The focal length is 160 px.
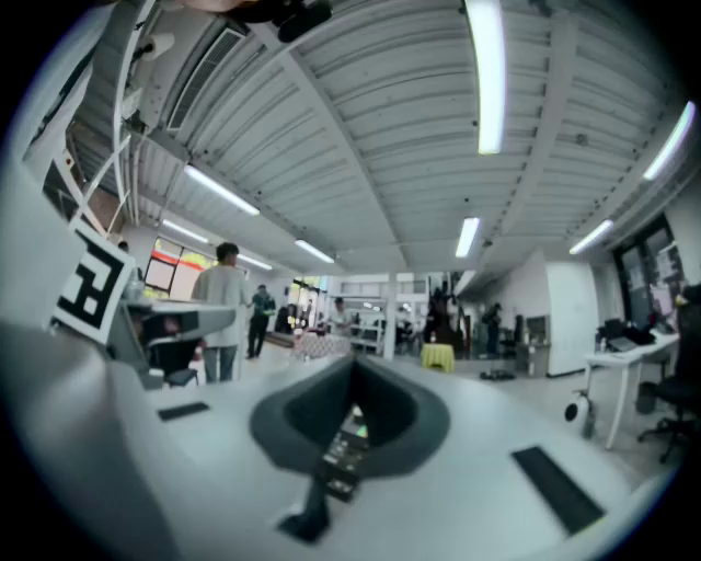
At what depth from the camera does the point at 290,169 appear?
1902 millimetres

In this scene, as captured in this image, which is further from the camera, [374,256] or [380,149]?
[374,256]

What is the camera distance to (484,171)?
1.50 meters

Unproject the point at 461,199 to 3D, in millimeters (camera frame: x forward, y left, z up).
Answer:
(2062, -1576, 1128)

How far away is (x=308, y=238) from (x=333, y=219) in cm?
107.6

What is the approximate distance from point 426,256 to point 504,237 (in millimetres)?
1981

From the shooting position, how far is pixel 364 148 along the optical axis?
1.57 meters

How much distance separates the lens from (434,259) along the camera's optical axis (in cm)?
419.3

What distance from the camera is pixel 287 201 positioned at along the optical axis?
8.354ft

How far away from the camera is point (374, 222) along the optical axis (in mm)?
2981

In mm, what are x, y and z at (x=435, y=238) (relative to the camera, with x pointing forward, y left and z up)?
(3203, -1677, 790)

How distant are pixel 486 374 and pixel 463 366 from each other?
609 mm

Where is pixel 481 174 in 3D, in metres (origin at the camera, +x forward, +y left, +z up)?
(1.566, -1.582, 1.273)

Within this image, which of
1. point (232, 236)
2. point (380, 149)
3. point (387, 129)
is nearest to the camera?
point (387, 129)

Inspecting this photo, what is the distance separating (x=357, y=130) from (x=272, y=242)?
138.57 inches

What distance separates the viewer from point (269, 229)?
3.42 m

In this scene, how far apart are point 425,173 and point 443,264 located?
310.1 cm

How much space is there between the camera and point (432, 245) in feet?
11.61

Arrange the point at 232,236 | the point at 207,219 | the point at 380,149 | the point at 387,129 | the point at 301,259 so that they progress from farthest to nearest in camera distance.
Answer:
1. the point at 301,259
2. the point at 232,236
3. the point at 207,219
4. the point at 380,149
5. the point at 387,129

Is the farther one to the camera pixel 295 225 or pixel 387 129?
pixel 295 225

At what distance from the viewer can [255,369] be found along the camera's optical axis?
2.60m

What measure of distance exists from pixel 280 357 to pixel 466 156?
526.8 cm

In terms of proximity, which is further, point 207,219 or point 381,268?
point 381,268
